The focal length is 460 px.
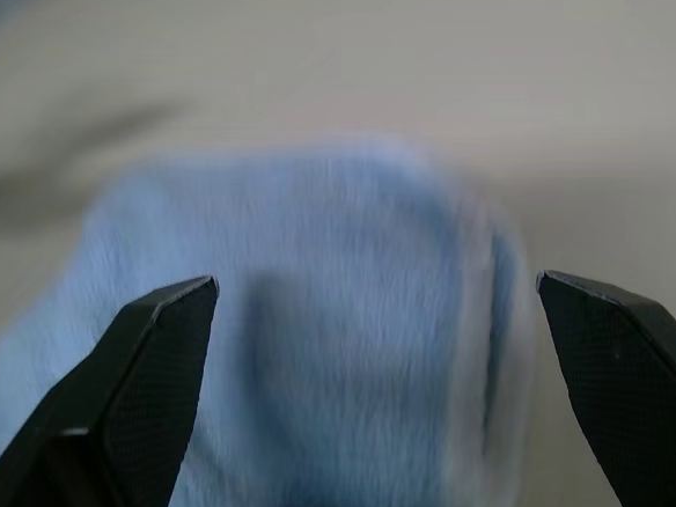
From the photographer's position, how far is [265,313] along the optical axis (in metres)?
0.132

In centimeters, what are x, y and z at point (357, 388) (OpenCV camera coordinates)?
(0.5, 3.2, 10.8)

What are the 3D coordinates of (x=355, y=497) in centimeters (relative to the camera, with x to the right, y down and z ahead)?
(0.4, 5.2, 9.7)

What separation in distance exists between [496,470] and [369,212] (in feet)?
0.260

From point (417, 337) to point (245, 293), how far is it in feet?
0.185

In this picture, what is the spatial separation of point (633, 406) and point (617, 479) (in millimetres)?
14

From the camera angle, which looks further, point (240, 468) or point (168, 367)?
point (240, 468)

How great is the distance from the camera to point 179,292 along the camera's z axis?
84 millimetres

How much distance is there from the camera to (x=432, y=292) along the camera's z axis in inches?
4.62

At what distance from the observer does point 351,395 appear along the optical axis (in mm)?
108

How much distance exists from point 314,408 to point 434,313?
3.7 centimetres

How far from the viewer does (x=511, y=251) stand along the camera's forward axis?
4.79 inches

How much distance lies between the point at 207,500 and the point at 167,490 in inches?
1.68

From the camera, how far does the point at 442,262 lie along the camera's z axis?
0.401ft

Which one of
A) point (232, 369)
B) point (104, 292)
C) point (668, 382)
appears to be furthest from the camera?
point (104, 292)

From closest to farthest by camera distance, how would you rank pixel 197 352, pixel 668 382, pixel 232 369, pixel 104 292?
pixel 668 382
pixel 197 352
pixel 232 369
pixel 104 292

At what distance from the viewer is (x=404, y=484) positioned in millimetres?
95

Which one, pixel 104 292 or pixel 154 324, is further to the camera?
pixel 104 292

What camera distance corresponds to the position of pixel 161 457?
0.070 meters

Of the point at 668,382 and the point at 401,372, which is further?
the point at 401,372

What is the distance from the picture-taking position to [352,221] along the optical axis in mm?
143

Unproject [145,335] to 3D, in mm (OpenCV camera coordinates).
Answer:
(-29, 12, 69)

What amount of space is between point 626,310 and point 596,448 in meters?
0.026
